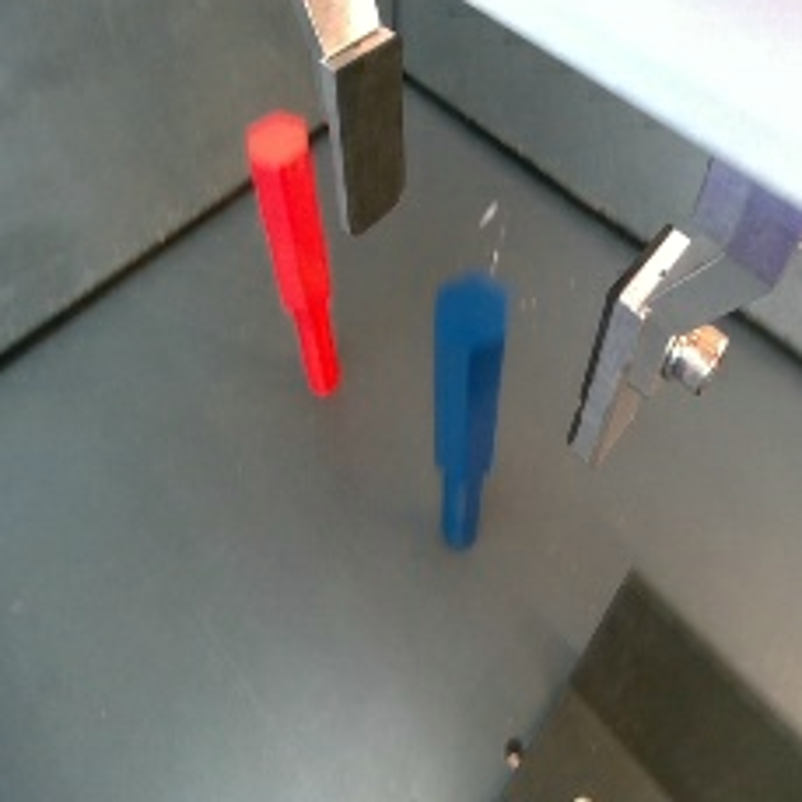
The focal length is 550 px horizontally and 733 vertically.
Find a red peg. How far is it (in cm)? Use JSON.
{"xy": [281, 162], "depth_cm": 18.4}
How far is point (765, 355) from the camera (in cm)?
27.6
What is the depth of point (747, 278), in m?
0.09
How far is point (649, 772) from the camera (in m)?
0.18
